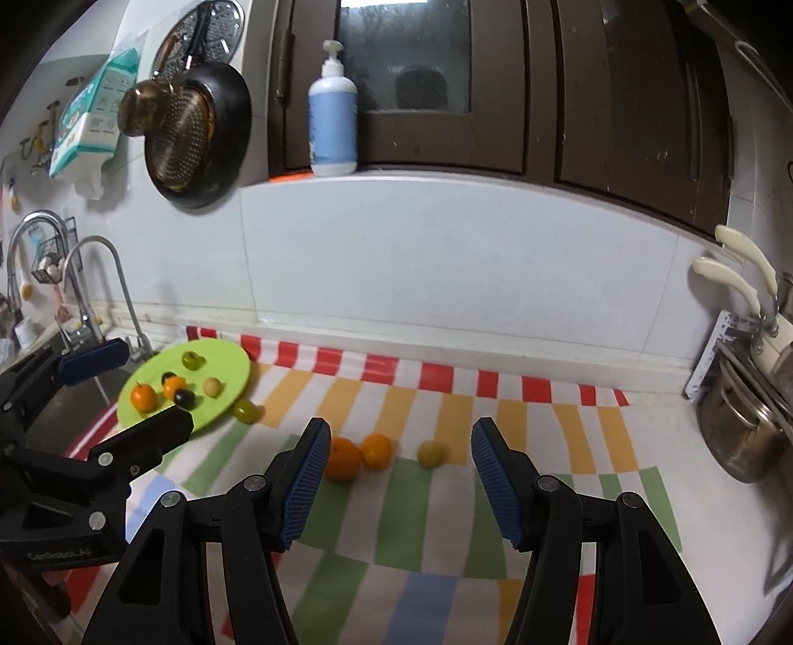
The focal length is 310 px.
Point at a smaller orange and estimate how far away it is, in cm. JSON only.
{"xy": [375, 449], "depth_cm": 27.1}
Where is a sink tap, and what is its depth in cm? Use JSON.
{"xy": [144, 352], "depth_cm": 39.8}
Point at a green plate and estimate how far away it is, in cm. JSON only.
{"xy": [227, 363], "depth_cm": 39.5}
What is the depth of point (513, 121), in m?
0.299
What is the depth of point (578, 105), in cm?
26.1
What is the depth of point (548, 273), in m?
0.332
